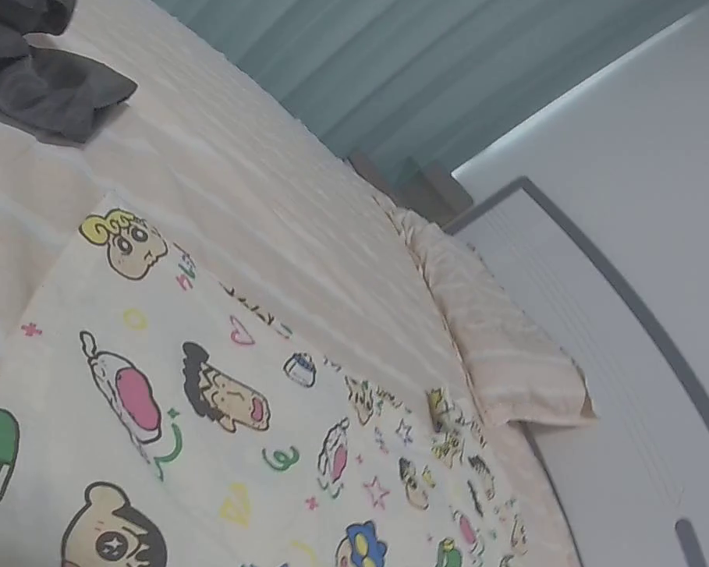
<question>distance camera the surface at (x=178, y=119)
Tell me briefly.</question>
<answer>About 40.4 centimetres from the camera.</answer>
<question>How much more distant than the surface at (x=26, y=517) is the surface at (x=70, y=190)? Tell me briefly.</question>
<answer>Just about 12.2 centimetres.</answer>
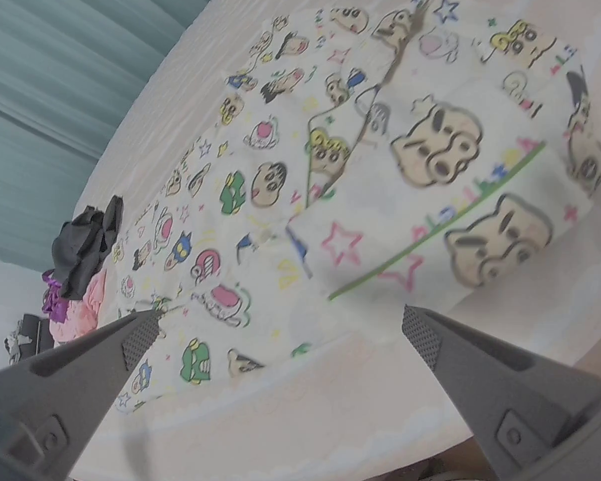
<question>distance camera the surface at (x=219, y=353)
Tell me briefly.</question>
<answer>About 21.6 centimetres from the camera.</answer>
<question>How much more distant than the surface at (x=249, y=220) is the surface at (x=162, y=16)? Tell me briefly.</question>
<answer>Just about 70.2 centimetres.</answer>
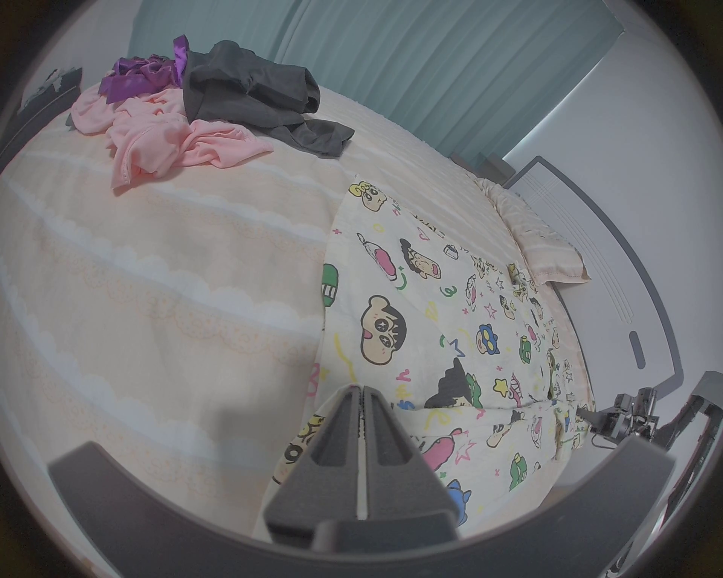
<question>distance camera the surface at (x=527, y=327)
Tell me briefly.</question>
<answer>About 29.9 centimetres from the camera.</answer>
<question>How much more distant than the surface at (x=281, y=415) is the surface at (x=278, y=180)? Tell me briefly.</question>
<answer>Just about 8.9 centimetres.</answer>
